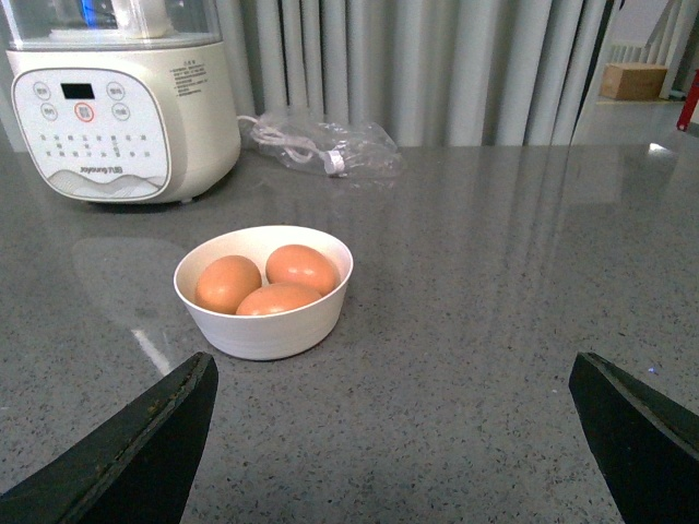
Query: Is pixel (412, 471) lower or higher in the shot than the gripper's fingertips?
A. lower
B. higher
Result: A
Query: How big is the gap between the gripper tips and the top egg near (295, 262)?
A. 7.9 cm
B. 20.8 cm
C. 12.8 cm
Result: B
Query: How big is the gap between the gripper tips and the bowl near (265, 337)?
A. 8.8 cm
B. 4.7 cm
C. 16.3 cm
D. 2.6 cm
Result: C
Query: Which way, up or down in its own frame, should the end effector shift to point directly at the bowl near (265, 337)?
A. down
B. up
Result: A
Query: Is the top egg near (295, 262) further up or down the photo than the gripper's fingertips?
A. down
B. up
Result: B
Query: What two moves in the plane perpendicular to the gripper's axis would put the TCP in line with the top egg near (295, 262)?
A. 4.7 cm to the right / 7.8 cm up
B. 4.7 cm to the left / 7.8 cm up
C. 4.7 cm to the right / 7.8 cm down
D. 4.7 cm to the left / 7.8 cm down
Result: D
